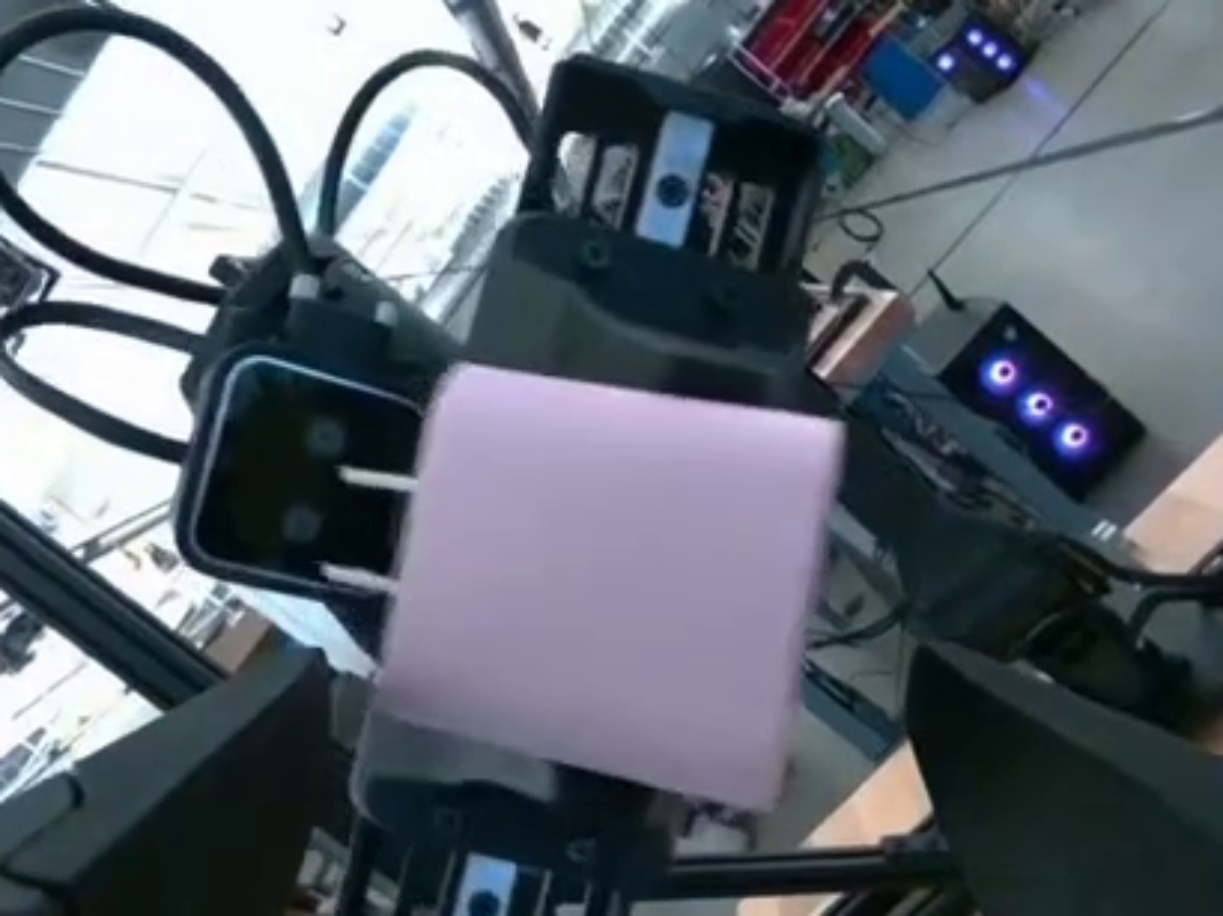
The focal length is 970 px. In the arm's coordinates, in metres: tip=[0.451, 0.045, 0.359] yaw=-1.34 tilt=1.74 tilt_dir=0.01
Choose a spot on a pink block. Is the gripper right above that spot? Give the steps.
Pink block: pixel (607, 589)
Where the gripper would land: (631, 687)
Gap right in the image ≈ 0.008 m (as if seen from straight overhead; perspective puts the point's pixel left of the landing spot)
Gap up in the image ≈ -0.006 m (as if seen from straight overhead; perspective puts the point's pixel above the landing spot)
Image right, in the arm's axes = (cos(yaw), sin(yaw)) = (cos(-1.34), sin(-1.34)) = (0.229, -0.973)
Image up, in the arm's axes = (-sin(yaw), cos(yaw)) = (0.973, 0.229)
Move = gap right * image right + gap up * image up = 0.008 * (0.229, -0.973) + (-0.006) * (0.973, 0.229) = (-0.004, -0.009) m
Target = tip + move = (0.451, 0.045) + (-0.004, -0.009) = (0.447, 0.036) m
Distance to move = sqrt((-0.004)^2 + (-0.009)^2) = 0.010 m
Lined up (within 0.02 m)? 0.010 < 0.02, so yes
